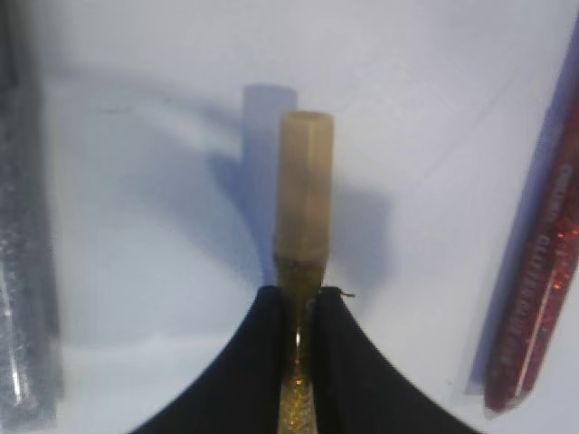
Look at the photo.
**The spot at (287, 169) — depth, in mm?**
112mm.

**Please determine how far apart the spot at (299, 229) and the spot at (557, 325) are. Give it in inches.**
3.9in.

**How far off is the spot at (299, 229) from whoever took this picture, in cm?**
11.5cm.

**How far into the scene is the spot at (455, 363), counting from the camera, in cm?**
15.0cm.

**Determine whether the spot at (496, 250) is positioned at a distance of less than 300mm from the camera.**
Yes.

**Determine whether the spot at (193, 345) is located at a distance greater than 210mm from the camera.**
No.

